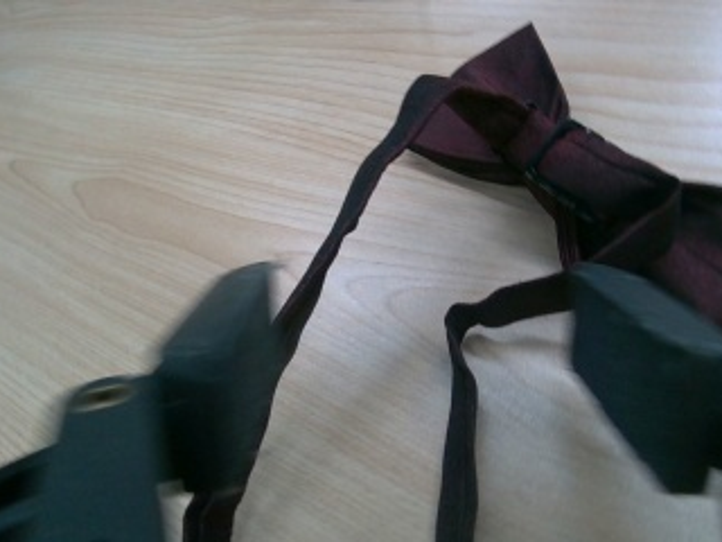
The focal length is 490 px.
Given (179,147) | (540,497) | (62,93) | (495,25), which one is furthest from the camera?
(62,93)

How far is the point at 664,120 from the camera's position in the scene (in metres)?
0.15

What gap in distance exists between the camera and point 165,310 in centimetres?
17.7

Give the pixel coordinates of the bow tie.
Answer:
(612, 186)

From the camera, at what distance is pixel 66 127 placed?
0.27 meters

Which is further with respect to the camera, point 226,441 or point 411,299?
point 411,299

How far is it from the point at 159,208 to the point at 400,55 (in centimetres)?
12.2

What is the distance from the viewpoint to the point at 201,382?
0.226 feet

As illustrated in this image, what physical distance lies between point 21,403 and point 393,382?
0.13m

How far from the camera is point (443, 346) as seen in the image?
139 millimetres

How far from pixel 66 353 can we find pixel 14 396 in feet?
0.07

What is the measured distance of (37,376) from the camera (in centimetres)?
17.9

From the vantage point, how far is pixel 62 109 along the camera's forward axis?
0.28m

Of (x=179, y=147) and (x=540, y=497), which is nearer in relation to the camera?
(x=540, y=497)

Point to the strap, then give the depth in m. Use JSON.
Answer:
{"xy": [454, 416], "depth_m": 0.126}

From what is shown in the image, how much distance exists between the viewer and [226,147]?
0.22m

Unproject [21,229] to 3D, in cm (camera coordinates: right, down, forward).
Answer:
(-15.5, -1.9, 23.0)

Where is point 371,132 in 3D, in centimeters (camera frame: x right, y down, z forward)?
(0.4, -5.5, 19.3)

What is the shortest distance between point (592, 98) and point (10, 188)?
27.1 cm
